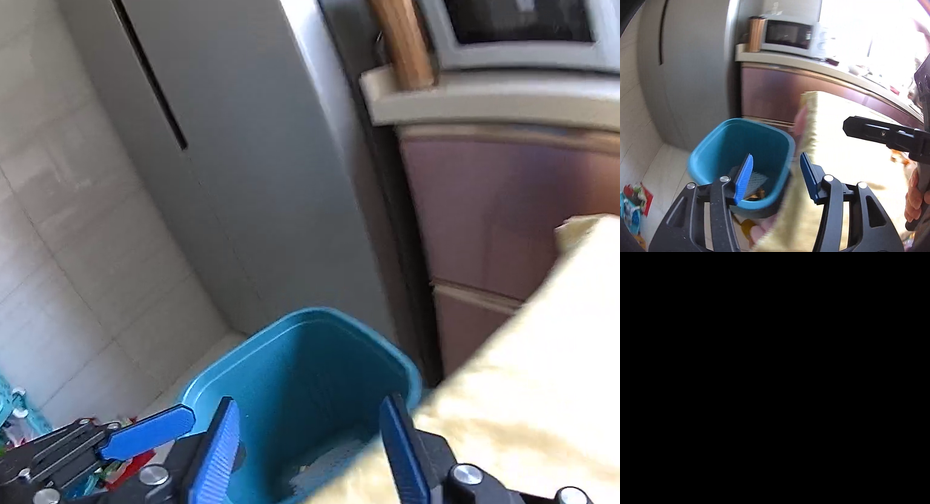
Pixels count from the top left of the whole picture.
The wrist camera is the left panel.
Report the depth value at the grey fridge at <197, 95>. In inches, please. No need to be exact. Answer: 28
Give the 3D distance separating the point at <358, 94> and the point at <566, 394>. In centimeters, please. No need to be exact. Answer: 54
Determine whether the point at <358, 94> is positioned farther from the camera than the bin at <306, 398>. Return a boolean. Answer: true
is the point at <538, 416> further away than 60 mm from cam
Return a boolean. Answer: true
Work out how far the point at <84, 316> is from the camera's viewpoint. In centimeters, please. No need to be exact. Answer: 116
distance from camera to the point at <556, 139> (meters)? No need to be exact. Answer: 0.39
